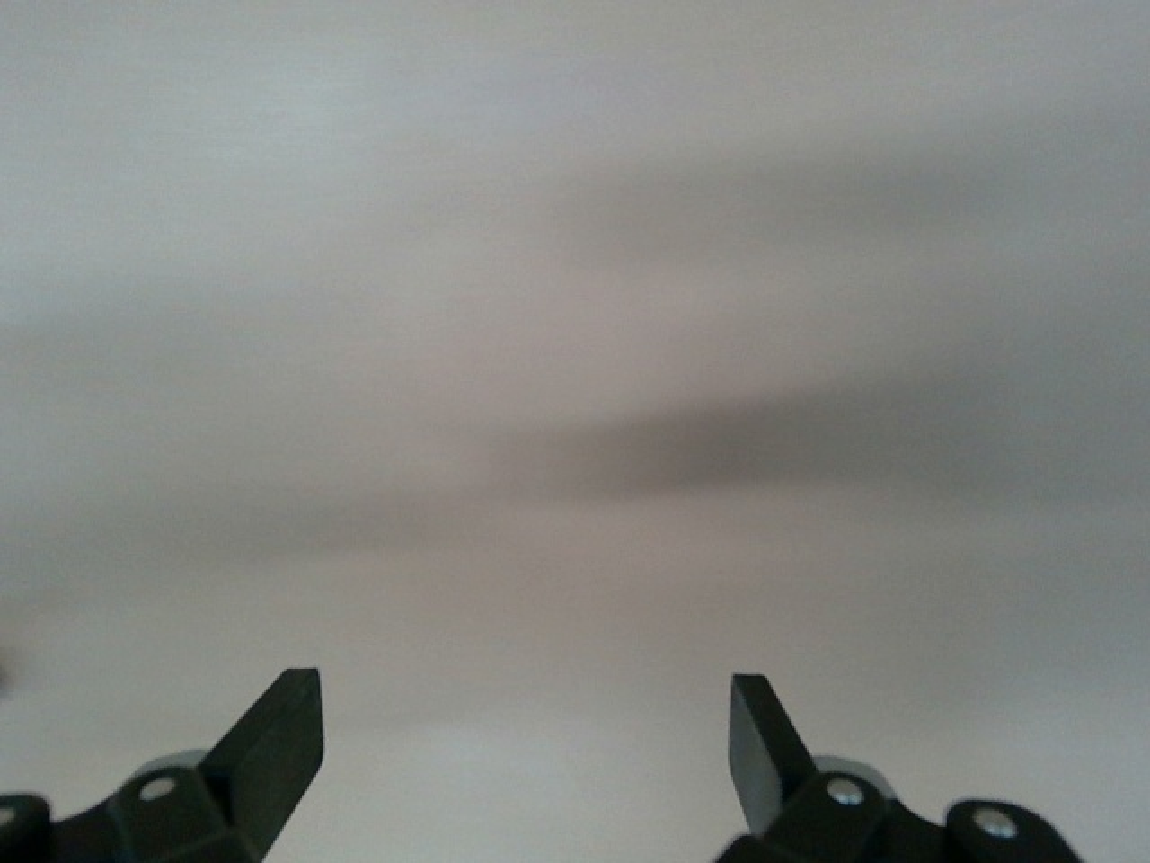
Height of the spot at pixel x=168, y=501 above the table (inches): 0.0
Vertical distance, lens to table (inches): 10.4
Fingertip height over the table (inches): 5.5
